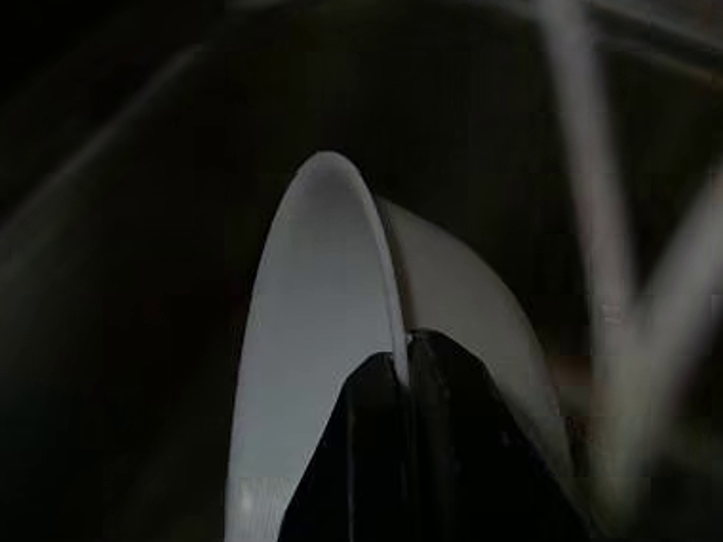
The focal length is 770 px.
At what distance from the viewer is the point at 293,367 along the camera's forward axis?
195 mm

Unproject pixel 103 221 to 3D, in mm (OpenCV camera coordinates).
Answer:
(-71, -14, 212)

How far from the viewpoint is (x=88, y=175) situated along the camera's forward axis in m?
0.20

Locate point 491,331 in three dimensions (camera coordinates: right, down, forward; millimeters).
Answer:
(18, 8, 110)

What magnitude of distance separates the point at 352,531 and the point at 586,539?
0.070 feet

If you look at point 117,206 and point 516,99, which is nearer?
point 117,206

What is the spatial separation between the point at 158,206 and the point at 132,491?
0.12 metres

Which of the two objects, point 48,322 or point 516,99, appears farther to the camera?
point 516,99

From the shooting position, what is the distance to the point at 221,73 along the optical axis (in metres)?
0.23

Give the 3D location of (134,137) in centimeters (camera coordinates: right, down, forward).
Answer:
(-6.2, -3.7, 20.9)

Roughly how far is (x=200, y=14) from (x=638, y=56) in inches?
5.58

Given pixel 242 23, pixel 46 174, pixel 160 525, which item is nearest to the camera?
pixel 46 174

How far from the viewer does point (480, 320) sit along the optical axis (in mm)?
111

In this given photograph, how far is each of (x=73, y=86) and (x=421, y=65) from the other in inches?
4.86

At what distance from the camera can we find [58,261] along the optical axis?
201 mm

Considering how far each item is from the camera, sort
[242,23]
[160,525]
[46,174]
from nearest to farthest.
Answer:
1. [46,174]
2. [242,23]
3. [160,525]

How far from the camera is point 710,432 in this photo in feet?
1.14

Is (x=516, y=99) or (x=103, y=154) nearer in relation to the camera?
(x=103, y=154)

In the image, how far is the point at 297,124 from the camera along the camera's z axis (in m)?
0.27

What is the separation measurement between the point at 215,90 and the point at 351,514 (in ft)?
0.60

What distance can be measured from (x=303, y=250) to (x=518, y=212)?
0.471ft

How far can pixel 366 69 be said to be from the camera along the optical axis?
0.27m

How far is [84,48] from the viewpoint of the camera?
191 mm
